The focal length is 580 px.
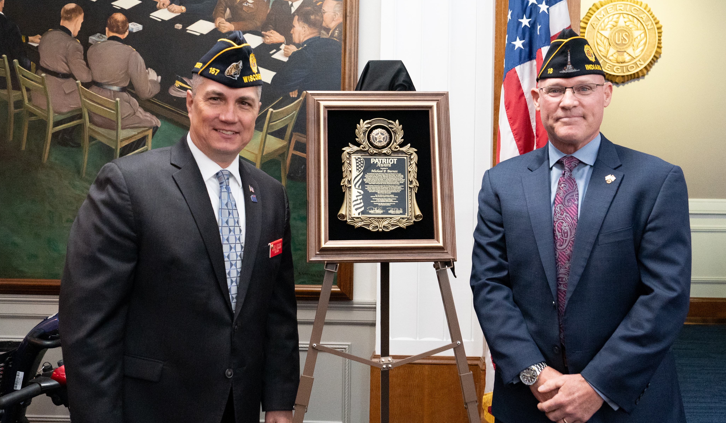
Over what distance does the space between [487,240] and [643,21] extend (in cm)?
503

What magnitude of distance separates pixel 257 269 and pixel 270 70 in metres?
1.59

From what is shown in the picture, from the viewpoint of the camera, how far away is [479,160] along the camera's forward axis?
2.91 m

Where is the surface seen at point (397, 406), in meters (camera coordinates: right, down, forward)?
(0.17, 0.97, 2.88)

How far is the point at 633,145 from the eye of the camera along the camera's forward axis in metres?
5.84

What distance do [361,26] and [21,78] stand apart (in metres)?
1.74

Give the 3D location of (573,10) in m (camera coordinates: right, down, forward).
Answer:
(1.09, -1.04, 3.02)

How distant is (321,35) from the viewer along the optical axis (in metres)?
2.96

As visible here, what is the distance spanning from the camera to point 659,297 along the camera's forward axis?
154 centimetres

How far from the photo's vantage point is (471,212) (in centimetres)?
289

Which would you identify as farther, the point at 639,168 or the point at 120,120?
the point at 120,120

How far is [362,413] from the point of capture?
3027mm

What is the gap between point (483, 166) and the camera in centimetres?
291

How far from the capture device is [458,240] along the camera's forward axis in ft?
9.53

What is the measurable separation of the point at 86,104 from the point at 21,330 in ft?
4.06

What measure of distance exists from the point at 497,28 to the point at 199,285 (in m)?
2.10

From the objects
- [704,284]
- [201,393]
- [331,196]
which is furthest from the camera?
[704,284]

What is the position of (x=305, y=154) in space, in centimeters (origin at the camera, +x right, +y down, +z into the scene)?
(-29, -29, 301)

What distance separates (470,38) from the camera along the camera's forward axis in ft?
9.58

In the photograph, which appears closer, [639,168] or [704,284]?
[639,168]

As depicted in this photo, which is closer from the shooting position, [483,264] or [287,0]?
[483,264]

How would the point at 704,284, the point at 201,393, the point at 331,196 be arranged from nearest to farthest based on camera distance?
the point at 201,393
the point at 331,196
the point at 704,284

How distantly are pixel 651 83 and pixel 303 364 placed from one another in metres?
4.64
